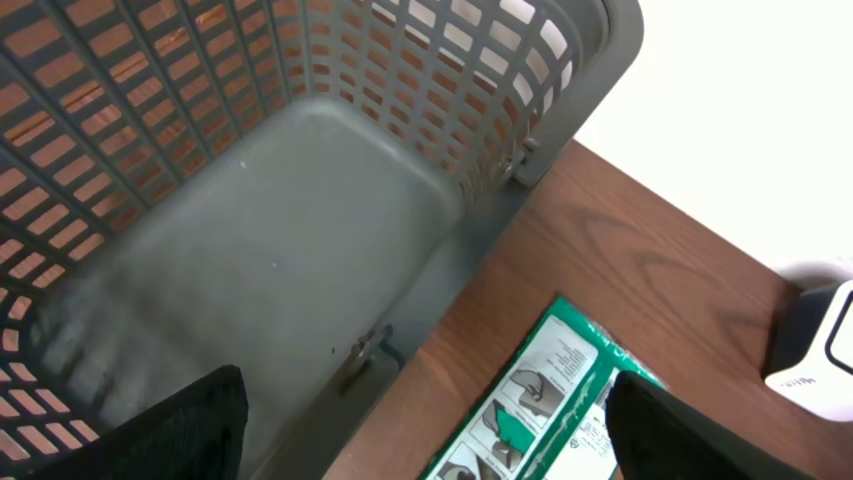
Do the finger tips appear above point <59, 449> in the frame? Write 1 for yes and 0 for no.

1.

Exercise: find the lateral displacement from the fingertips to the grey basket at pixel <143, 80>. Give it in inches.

Left by 8.2in.

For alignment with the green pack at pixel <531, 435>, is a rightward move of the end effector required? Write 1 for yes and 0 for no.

1

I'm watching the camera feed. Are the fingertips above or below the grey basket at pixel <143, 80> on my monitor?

Below.

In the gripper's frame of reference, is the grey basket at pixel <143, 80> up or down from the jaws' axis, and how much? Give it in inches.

Up by 1.5in.

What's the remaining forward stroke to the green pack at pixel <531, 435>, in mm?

204mm.

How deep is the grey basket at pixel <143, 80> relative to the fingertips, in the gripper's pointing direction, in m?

0.261m.

